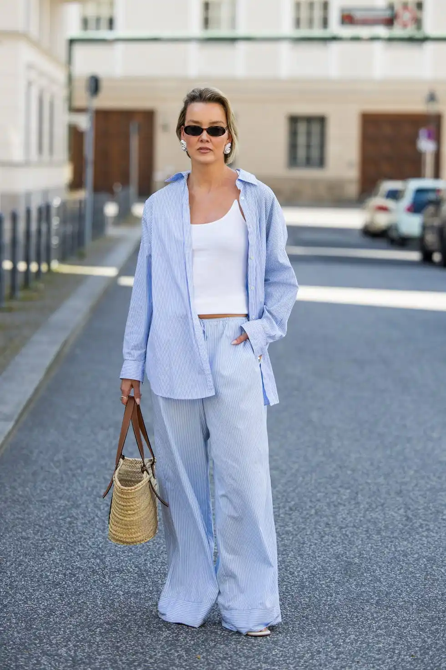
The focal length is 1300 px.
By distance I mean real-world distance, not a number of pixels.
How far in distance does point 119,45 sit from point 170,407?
47.2 m

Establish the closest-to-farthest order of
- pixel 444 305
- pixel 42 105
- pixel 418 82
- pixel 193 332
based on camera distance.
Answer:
pixel 193 332 < pixel 444 305 < pixel 42 105 < pixel 418 82

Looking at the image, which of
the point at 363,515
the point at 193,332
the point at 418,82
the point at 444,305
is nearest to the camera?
the point at 193,332

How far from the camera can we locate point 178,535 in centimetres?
427

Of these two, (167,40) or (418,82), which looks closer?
(167,40)

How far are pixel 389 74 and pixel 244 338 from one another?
153 ft

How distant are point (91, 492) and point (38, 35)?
95.5ft

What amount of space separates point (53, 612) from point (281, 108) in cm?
4652

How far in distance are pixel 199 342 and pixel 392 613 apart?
1.22 meters

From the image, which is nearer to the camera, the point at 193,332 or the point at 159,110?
the point at 193,332

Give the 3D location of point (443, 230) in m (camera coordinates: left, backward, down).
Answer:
(-3.80, -22.31, -1.79)

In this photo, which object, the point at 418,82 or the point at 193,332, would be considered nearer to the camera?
the point at 193,332

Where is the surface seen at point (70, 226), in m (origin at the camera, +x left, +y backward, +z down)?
(2.39, -20.39, -1.70)

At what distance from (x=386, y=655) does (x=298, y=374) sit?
6094 millimetres

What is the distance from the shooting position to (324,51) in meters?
49.1

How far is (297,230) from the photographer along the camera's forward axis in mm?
33562

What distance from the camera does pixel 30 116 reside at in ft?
104

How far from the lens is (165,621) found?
4.32 metres

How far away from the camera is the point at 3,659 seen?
395 cm

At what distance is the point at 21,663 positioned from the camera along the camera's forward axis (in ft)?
12.9

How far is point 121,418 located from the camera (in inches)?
320

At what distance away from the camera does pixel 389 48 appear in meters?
49.0

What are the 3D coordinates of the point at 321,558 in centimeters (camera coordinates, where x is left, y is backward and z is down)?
(-39, -515, 88)
